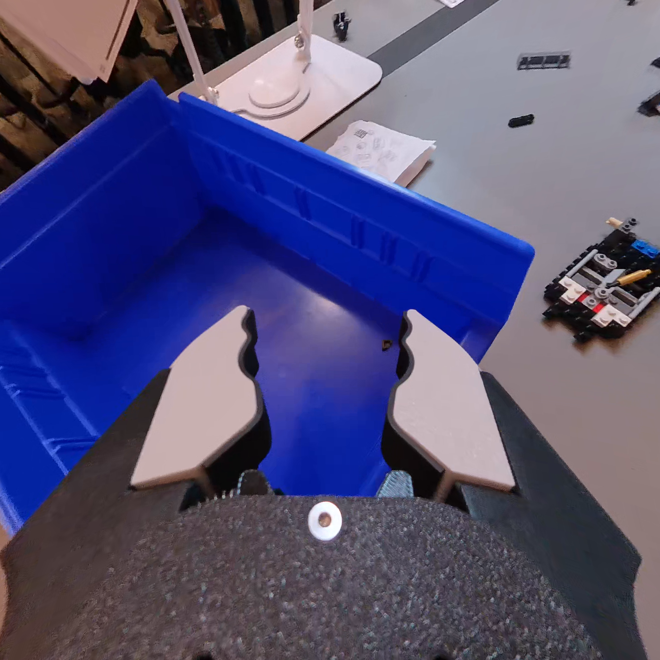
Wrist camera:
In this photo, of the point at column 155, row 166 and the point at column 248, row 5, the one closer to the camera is the point at column 155, row 166.
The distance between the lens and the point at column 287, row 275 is 0.248 m.
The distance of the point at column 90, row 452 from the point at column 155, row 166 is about 0.251 m.
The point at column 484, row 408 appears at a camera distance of 0.076 m.
